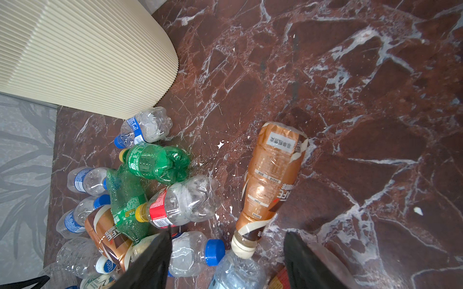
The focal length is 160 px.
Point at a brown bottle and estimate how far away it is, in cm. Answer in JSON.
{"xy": [270, 180], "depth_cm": 18.0}
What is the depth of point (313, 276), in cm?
6.3
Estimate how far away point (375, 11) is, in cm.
20.6
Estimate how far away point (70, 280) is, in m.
0.440
